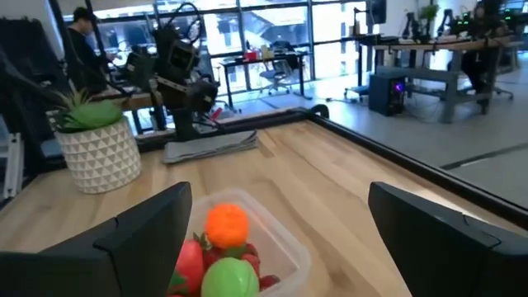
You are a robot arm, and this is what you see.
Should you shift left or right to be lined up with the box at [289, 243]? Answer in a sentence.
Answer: To line up with the box at [289, 243], the gripper must shift right.
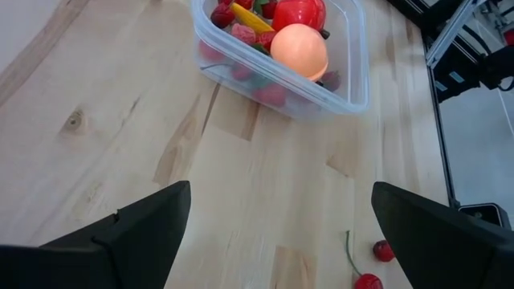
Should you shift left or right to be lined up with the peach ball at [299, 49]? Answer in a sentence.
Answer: To line up with the peach ball at [299, 49], the gripper must shift right.
